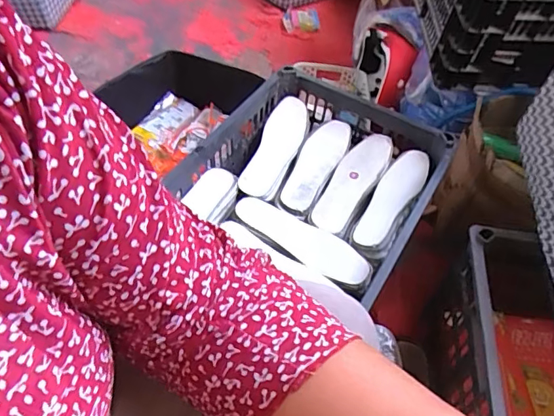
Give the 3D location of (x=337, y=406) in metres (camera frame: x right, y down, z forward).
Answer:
(0.034, 0.111, 0.272)

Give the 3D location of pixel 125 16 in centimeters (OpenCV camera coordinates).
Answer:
(-50.1, -63.4, 157.7)

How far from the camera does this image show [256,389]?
290mm

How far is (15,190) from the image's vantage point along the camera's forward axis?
194 mm

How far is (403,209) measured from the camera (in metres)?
0.785

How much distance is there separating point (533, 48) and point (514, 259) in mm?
363

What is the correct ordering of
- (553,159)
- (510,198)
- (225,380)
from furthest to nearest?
(510,198) → (553,159) → (225,380)

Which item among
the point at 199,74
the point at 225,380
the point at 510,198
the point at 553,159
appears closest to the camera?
the point at 225,380

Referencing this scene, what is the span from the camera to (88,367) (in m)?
0.259

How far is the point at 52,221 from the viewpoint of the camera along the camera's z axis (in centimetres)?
21.9

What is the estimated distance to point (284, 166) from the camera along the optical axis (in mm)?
844

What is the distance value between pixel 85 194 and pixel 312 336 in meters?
0.161

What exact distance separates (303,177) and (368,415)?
587 millimetres

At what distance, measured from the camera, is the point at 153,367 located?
326mm

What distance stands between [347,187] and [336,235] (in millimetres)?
114

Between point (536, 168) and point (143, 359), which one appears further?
point (536, 168)

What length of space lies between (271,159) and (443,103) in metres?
0.377

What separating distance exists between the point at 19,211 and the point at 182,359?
0.152 meters

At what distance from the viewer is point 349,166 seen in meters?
0.852

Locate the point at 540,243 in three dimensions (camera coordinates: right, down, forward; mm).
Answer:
(361, 49, 674)

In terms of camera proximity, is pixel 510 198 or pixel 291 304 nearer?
pixel 291 304

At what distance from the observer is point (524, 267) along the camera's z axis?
2.310 feet

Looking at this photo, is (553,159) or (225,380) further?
(553,159)
